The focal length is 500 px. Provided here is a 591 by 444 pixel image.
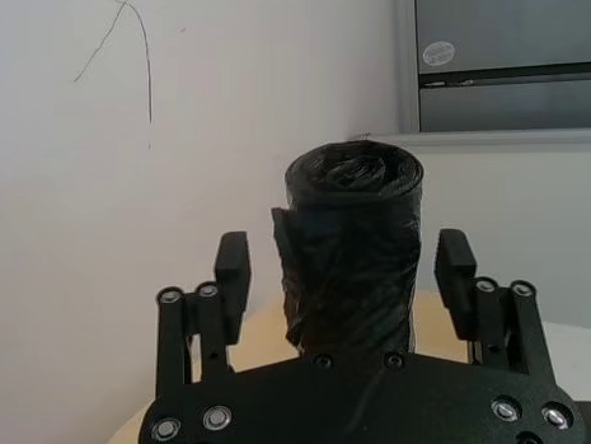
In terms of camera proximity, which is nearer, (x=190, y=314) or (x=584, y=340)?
(x=190, y=314)

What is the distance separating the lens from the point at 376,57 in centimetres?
94.6

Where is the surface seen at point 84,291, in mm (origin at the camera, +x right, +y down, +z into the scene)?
(-178, 59, 445)

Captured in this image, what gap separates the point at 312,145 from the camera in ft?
2.505

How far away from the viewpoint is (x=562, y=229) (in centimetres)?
76.3

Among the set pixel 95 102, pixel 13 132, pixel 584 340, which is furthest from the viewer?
pixel 584 340

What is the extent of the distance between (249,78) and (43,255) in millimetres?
315

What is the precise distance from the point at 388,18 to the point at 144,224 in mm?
712

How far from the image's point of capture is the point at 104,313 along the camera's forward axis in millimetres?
466

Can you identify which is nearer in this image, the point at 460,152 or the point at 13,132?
the point at 13,132

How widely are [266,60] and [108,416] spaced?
1.420 feet

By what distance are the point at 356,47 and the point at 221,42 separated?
374mm

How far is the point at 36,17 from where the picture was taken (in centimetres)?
37.6

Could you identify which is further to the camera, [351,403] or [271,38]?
[271,38]

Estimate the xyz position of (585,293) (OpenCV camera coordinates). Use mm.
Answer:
(467, 116, 773)

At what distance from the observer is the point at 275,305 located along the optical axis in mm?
637

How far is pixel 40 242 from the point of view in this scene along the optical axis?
404mm

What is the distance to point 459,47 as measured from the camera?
1.013 metres

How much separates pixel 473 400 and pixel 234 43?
53.8 cm

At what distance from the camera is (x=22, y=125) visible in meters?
0.379

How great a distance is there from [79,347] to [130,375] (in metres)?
0.072

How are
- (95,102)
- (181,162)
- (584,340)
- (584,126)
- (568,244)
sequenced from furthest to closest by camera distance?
(584,126) > (568,244) > (584,340) > (181,162) > (95,102)

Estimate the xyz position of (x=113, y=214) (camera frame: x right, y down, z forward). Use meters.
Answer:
(-0.161, -0.007, 0.461)
